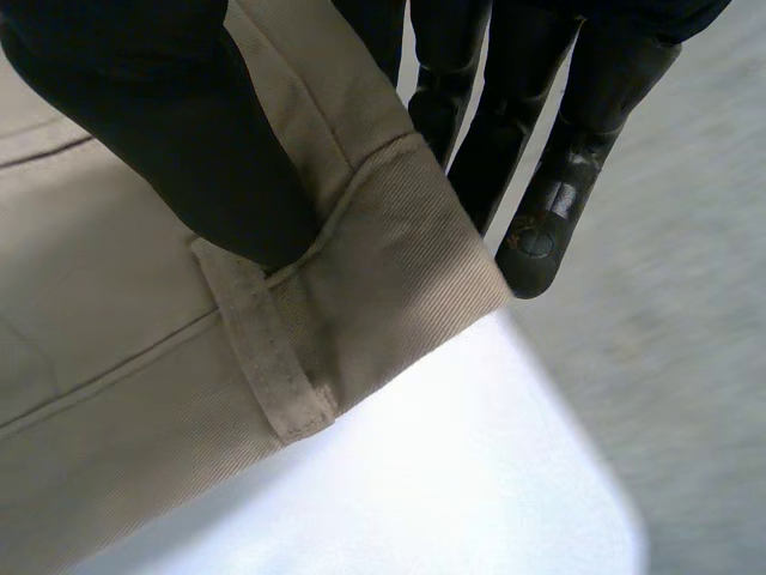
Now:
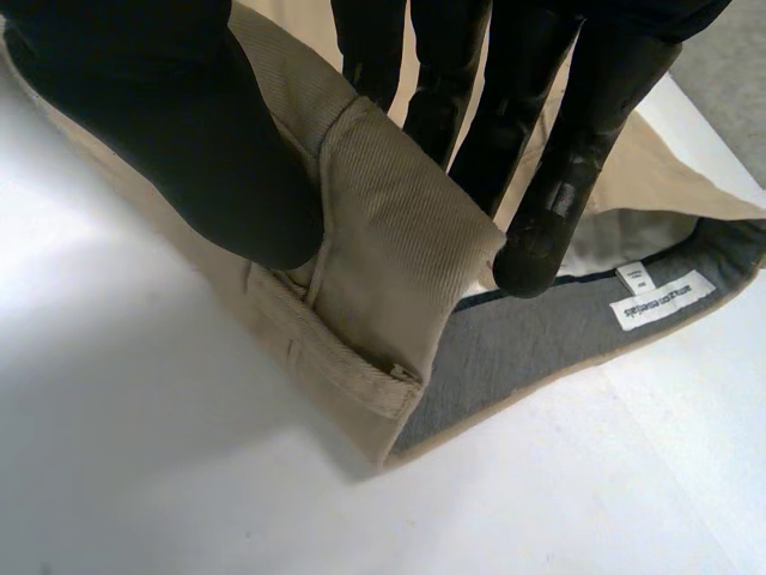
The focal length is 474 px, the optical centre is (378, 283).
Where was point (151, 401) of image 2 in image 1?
out of view
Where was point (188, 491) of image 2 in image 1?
out of view
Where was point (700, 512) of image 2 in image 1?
out of view
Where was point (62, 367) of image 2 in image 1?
out of view
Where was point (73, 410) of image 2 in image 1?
out of view
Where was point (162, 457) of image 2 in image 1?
out of view
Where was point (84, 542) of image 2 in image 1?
out of view
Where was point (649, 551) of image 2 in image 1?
out of view
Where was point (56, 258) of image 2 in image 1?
out of view
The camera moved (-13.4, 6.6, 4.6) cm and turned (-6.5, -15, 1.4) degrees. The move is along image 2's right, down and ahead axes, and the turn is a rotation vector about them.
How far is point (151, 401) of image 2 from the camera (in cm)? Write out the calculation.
Same point in image 1: out of view, so can't triangulate
Estimated depth ≈ 13.5 cm
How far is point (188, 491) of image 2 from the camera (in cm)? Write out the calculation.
Same point in image 1: out of view, so can't triangulate
Estimated depth ≈ 12.9 cm
